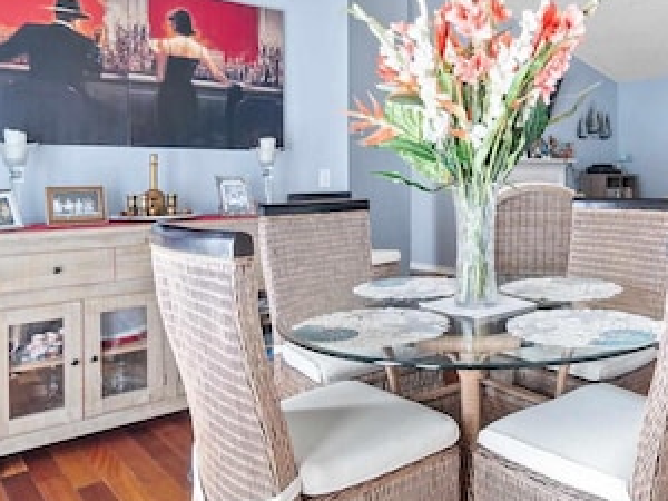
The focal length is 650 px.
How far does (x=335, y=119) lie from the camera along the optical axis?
3787 millimetres

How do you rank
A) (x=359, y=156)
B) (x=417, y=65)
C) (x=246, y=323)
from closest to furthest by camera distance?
1. (x=246, y=323)
2. (x=417, y=65)
3. (x=359, y=156)

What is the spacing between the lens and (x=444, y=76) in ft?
4.80

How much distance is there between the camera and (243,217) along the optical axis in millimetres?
3225

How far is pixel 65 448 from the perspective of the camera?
296 cm

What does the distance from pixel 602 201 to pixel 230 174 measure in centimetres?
203

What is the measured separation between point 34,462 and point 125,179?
4.02 feet

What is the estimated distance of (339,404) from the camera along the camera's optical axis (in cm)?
163

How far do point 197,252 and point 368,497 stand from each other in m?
0.60

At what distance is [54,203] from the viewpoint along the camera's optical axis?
9.93 feet

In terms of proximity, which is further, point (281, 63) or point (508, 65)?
point (281, 63)

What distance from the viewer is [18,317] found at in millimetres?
2737

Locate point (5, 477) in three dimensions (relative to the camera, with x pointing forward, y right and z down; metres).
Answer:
(2.74, -1.13, 0.79)

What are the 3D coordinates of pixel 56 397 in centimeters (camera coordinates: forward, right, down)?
(286, -102, 54)

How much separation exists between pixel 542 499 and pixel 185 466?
167 cm

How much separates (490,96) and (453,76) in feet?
0.33

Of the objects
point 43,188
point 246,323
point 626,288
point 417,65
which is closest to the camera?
point 246,323

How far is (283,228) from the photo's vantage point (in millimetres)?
2203

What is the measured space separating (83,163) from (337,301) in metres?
1.72

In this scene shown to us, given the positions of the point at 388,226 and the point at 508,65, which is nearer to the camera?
the point at 508,65

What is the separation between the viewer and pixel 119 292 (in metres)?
2.93

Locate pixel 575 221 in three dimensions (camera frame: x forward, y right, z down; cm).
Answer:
(221, 87, -10)

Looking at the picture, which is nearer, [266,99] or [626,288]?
[626,288]
